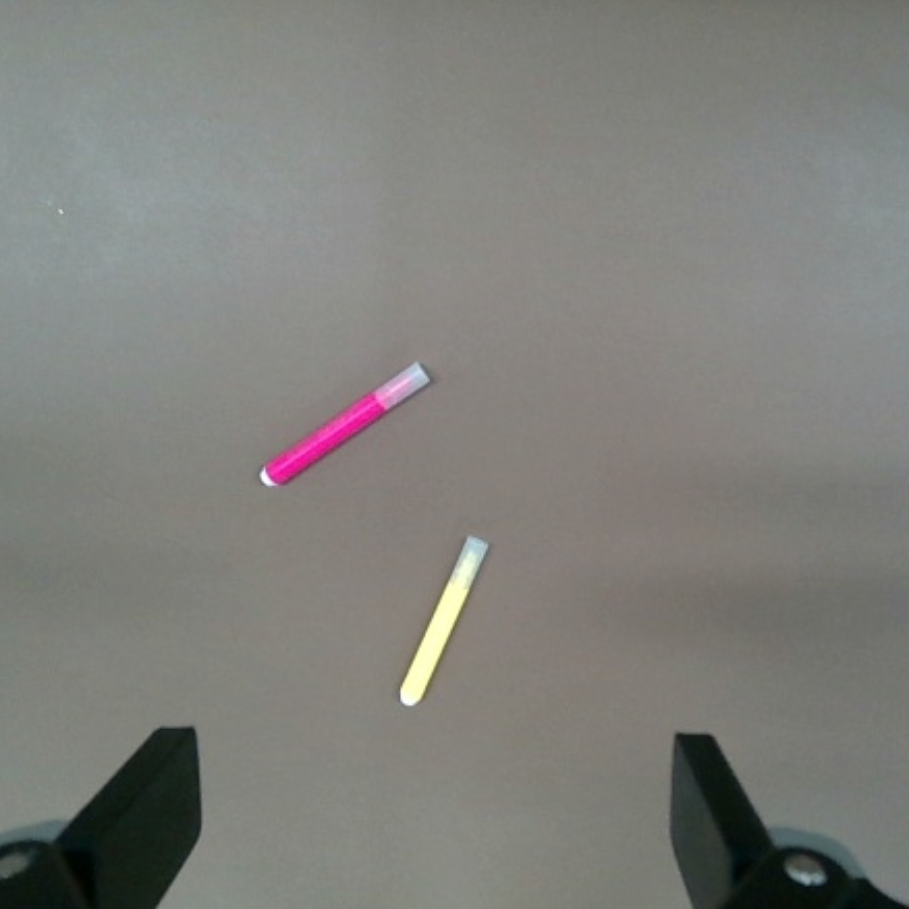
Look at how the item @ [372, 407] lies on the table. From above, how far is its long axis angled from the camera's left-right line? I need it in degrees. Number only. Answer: 34
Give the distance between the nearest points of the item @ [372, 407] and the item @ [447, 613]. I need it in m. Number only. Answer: 0.10
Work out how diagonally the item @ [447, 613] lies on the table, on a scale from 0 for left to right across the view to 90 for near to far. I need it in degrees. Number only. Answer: 67
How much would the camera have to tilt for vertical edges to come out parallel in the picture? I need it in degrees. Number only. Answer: 79
